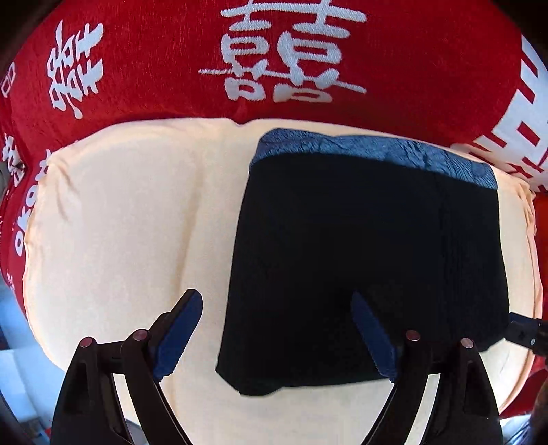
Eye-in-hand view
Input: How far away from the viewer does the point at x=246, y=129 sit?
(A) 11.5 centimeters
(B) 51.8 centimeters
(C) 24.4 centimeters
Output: (C)
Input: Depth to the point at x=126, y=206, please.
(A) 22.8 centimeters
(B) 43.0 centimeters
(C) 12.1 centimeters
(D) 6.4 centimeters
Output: (A)
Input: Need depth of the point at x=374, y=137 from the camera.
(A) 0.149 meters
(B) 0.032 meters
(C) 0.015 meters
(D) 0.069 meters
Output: (A)
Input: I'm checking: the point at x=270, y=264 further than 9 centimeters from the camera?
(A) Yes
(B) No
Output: (A)
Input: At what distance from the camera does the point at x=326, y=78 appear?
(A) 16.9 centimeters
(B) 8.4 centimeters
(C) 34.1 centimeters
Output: (A)
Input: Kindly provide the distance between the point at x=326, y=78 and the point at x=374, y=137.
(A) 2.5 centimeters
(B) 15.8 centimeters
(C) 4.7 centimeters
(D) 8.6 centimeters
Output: (D)
